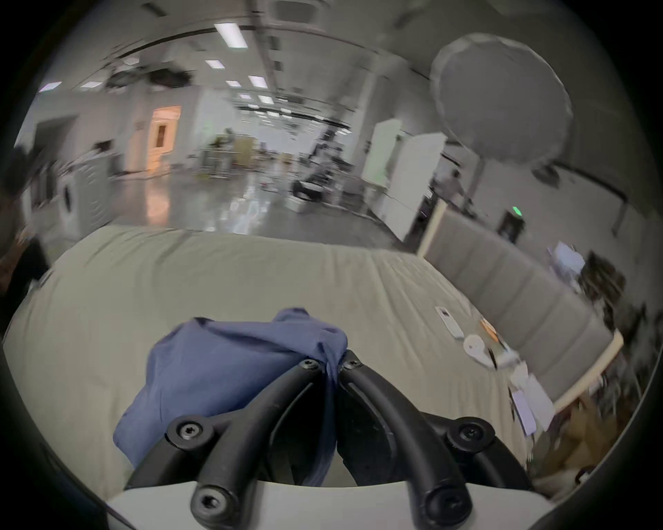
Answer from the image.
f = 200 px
Q1. Which one is less deep in the scene, the spot at (448, 345) or the spot at (446, 287)? Reply in plain English.
A1. The spot at (448, 345) is closest.

Q2. Which one is less deep in the scene, the spot at (426, 144) or the spot at (358, 299)? Reply in plain English.
A2. The spot at (358, 299) is closest.

Q3. Which one is less deep in the scene, the spot at (375, 220) or the spot at (385, 243)? Reply in plain English.
A3. The spot at (385, 243) is closest.

Q4. how far apart the spot at (306, 215) and the spot at (375, 220)
Reply in plain English.
A4. Close to 1.45 m.

